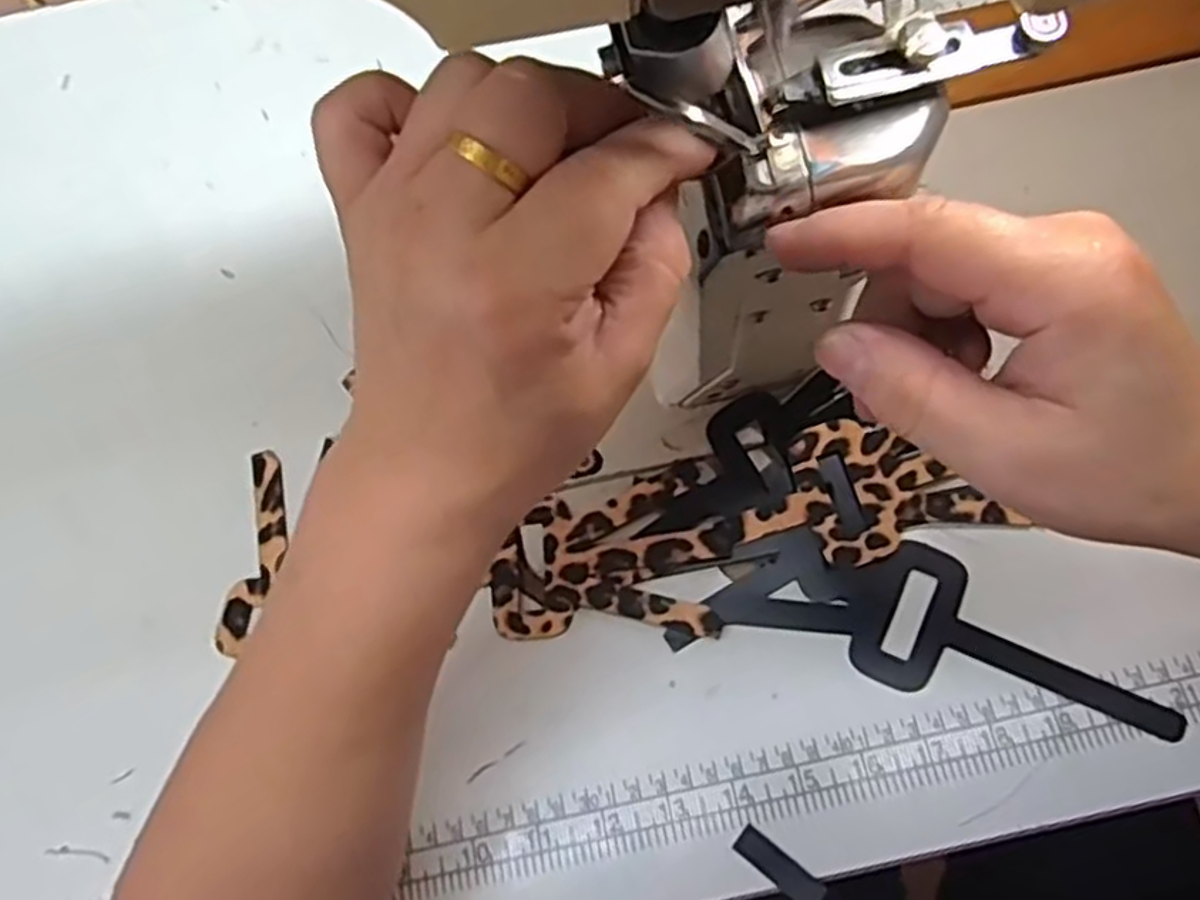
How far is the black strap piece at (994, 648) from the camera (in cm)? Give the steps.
Endpoints: (849, 652), (1184, 716)
Real span ≈ 13.4 cm
Span in pixels = √((1184 - 849)² + (716 - 652)²) = 341 px
Focal length ≈ 920 px
Depth = focal length × real span / span in pixels = 920 × 13.4 / 341 = 36.2 cm
